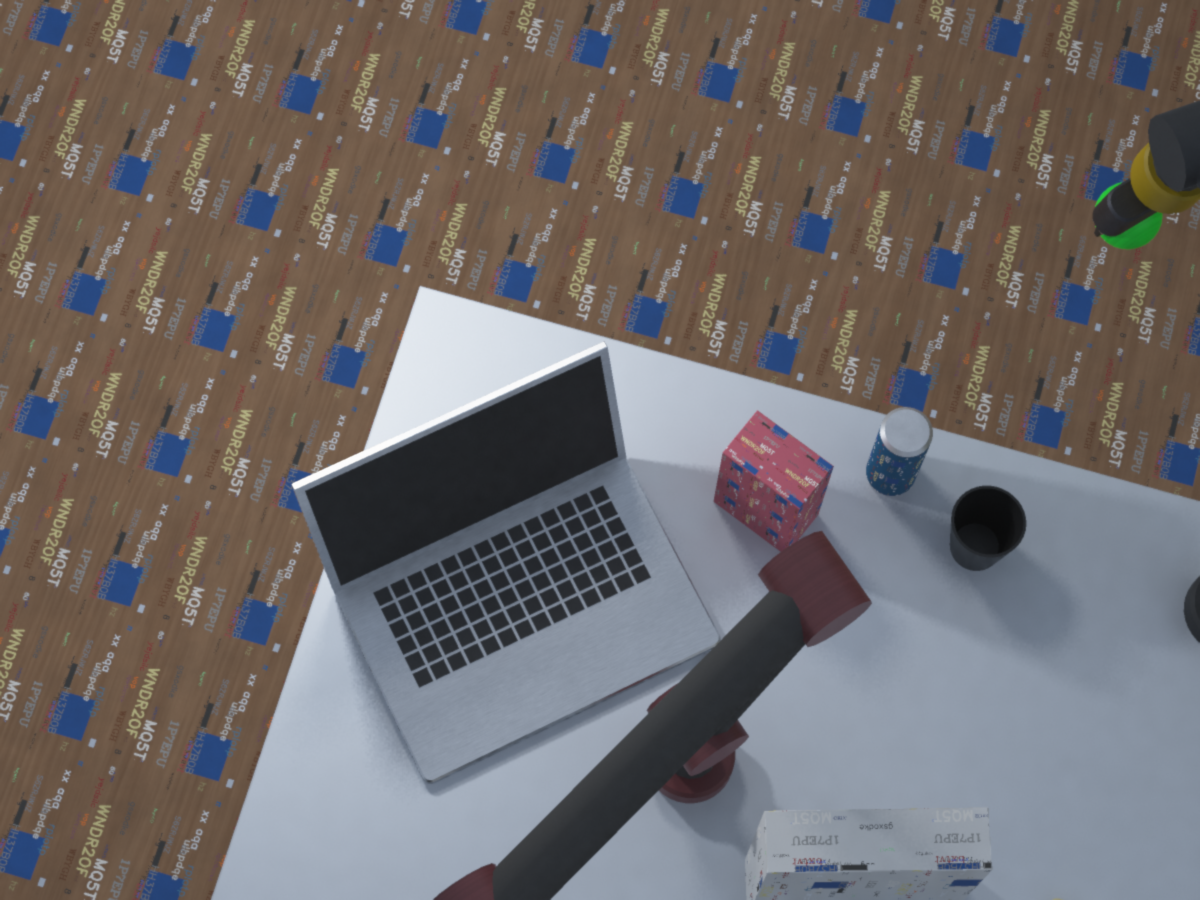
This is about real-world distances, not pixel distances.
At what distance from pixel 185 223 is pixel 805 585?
5.176ft

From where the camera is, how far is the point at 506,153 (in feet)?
11.460

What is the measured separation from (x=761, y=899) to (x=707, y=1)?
158.7 cm

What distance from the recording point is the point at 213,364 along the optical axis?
3.385 meters

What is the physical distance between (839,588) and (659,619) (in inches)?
19.03

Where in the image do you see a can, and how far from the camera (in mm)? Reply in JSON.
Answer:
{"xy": [899, 451], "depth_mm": 2516}

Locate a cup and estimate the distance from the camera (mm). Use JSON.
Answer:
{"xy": [985, 527], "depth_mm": 2626}

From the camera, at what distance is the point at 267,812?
8.274ft

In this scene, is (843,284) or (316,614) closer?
(316,614)

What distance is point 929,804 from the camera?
8.315 feet

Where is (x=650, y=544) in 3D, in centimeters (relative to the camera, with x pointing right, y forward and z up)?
(5.2, 260.7, -9.8)

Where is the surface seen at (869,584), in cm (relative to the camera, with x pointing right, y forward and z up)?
(27.8, 260.9, -13.9)

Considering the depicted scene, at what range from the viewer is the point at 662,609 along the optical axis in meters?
2.584

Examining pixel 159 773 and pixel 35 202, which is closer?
pixel 159 773

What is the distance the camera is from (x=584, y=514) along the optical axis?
2.615 m

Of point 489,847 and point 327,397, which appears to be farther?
point 327,397

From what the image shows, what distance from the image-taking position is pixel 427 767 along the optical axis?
2.527 meters

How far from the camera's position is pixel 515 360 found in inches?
105.66

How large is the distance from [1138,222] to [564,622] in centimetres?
69.7
